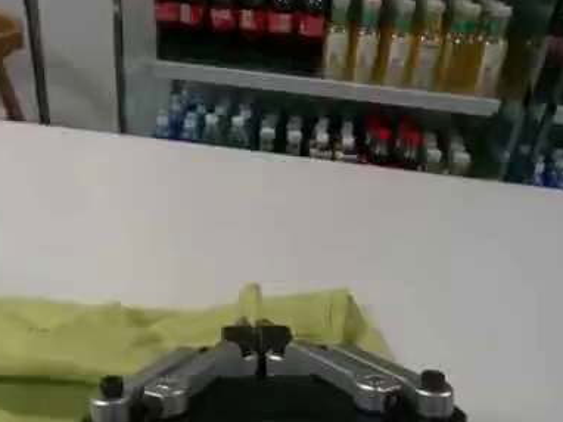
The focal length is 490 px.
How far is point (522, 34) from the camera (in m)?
1.078
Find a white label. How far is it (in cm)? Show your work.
Position in the image: (335, 46)
Edge pixels: (332, 79), (338, 32)
Size in pixels = sqrt((338 - 332)^2 + (79 - 32)^2) = 47 px
Real size ≈ 10.8 cm
Distance = focal length * real size / size in pixels = 490 * 10.8 / 47 = 112.6 cm
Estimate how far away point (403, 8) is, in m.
1.118
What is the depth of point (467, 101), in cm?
116.1
